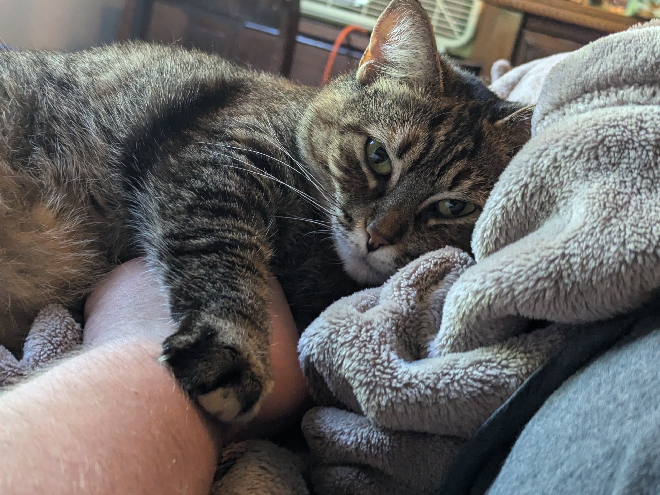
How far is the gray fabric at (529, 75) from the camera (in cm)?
45.1
